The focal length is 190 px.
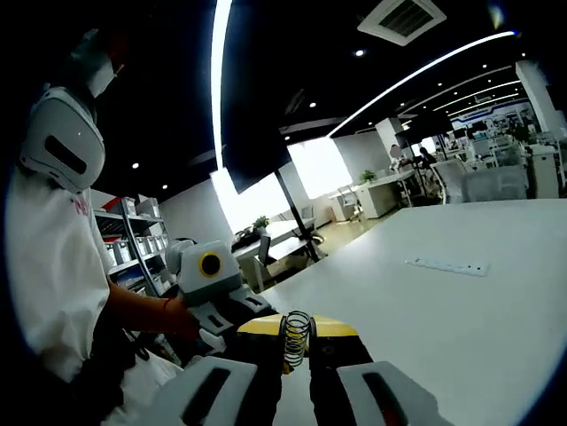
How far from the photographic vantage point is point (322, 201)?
5.01 m

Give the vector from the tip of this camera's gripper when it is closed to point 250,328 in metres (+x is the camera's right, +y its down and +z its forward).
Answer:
(-0.025, -0.012, -0.044)

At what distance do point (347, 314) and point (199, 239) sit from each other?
4237mm

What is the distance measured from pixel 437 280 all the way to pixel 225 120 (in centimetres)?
353.3

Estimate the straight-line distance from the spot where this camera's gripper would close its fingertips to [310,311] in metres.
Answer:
0.47

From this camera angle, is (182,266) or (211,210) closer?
(182,266)

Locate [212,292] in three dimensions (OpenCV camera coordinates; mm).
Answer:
(-91, 73, 192)

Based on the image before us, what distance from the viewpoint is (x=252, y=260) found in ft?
7.91

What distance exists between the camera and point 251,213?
14.425 feet

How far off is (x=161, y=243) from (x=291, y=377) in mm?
3197

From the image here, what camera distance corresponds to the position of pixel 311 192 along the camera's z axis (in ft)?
16.21

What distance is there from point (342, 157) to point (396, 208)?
2.28 meters

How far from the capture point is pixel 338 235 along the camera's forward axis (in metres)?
3.85

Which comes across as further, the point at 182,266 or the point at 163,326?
the point at 163,326

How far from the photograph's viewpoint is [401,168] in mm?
3742

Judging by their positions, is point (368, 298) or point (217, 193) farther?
point (217, 193)

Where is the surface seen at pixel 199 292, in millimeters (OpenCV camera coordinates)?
(-102, 71, 181)

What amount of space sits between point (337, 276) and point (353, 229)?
3353mm

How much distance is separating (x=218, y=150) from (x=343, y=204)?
3.19 metres

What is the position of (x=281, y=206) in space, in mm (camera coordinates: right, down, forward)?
(-265, -526, 4575)

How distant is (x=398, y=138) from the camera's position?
322.5 centimetres

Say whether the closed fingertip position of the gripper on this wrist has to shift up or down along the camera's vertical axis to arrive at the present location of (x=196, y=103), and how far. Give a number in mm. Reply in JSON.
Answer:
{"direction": "up", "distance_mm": 1863}

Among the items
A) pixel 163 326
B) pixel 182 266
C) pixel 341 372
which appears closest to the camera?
pixel 341 372

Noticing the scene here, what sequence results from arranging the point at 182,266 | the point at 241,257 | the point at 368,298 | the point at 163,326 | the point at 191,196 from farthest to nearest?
the point at 191,196 → the point at 241,257 → the point at 368,298 → the point at 163,326 → the point at 182,266

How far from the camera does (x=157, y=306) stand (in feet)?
0.74

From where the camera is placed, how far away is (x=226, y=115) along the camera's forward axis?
8.965 feet

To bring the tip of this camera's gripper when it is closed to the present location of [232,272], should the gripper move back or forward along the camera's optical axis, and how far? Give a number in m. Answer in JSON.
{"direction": "forward", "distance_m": 0.085}
